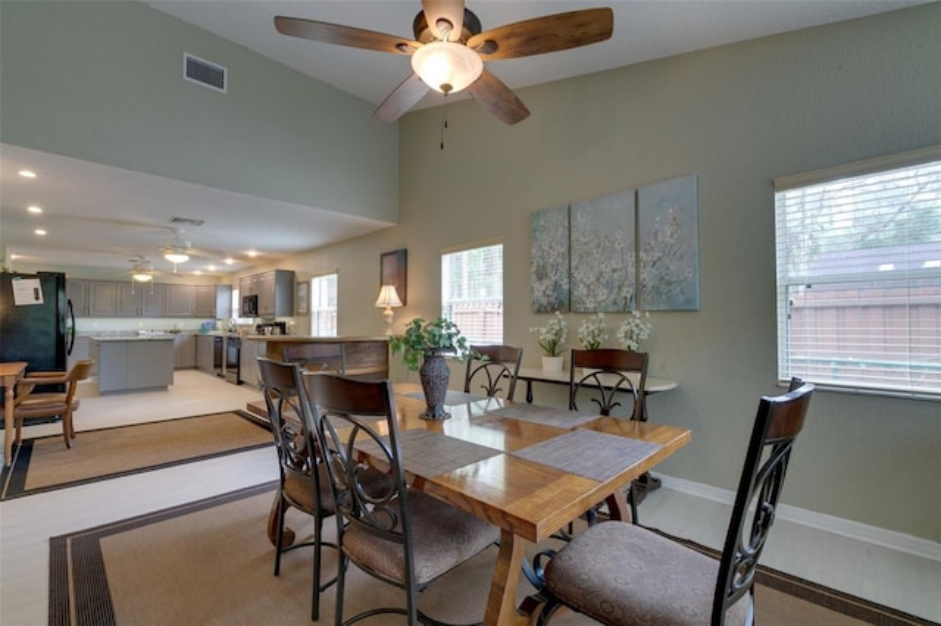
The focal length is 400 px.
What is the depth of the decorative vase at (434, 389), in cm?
186.6
